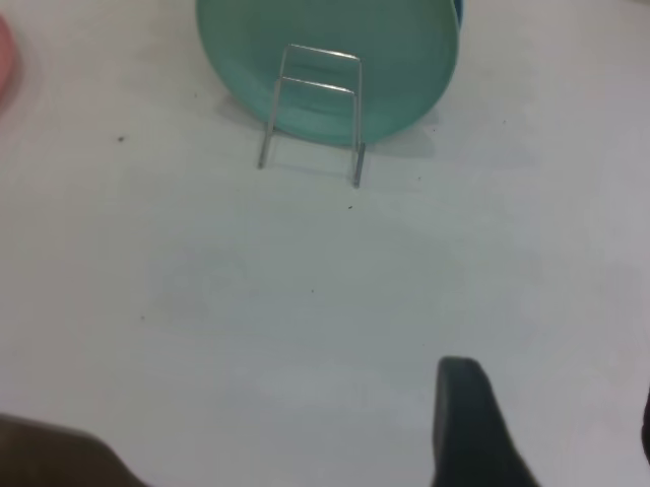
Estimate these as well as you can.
Camera-to-point at (539,336) range?
Answer: 47.5 centimetres
Camera-to-point at (390,178) range?
Answer: 54.5 centimetres
Camera-to-point at (413,176) range?
Answer: 54.9 centimetres
Camera-to-point at (625,368) range?
Answer: 46.7 centimetres
Camera-to-point at (349,287) range?
Answer: 48.4 centimetres
Camera-to-point at (607,451) range?
Answer: 43.2 centimetres
